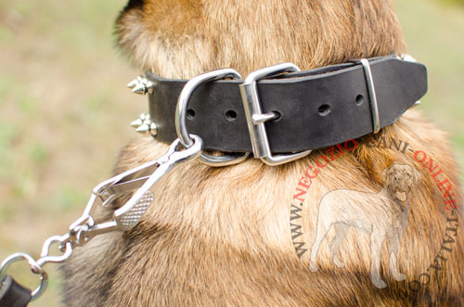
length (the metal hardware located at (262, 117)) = 51 mm.
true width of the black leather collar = 42 mm.
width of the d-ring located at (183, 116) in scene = 49 mm.
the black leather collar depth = 343 mm.
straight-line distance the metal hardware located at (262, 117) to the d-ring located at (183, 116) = 42 mm.
